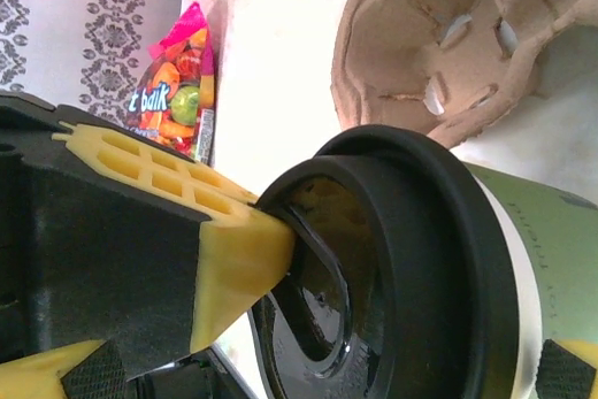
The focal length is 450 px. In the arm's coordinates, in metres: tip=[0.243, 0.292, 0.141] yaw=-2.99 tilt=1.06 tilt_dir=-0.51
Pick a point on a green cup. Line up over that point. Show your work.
Green cup: pixel (570, 269)
Going straight down, the gripper lands at: (368, 356)
Gap right in the image ≈ 0.018 m
Gap up in the image ≈ 0.018 m
Image right, in the arm's axes = (cos(yaw), sin(yaw)) = (cos(-2.99), sin(-2.99)) = (-0.989, -0.151)
Image up, in the arm's axes = (-sin(yaw), cos(yaw)) = (0.151, -0.989)
Move = gap right × image right + gap up × image up = 0.018 × (-0.989, -0.151) + 0.018 × (0.151, -0.989) = (-0.015, -0.021) m
Target = tip + move = (0.243, 0.292) + (-0.015, -0.021) = (0.228, 0.271) m
Length of the move = √((-0.015)² + (-0.021)²) = 0.026 m
Lined up to begin with (within 0.02 m)? 0.026 ≥ 0.02, so no
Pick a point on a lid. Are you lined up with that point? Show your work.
Lid: pixel (421, 304)
Going straight down, the gripper lands at: (368, 356)
Gap right in the image ≈ 0.019 m
Gap up in the image ≈ 0.013 m
Image right, in the arm's axes = (cos(yaw), sin(yaw)) = (cos(-2.99), sin(-2.99)) = (-0.989, -0.151)
Image up, in the arm's axes = (-sin(yaw), cos(yaw)) = (0.151, -0.989)
Move = gap right × image right + gap up × image up = 0.019 × (-0.989, -0.151) + 0.013 × (0.151, -0.989) = (-0.017, -0.016) m
Target = tip + move = (0.243, 0.292) + (-0.017, -0.016) = (0.226, 0.276) m
Length of the move = √((-0.017)² + (-0.016)²) = 0.023 m
Lined up (within 0.02 m)? 0.023 ≥ 0.02, so no
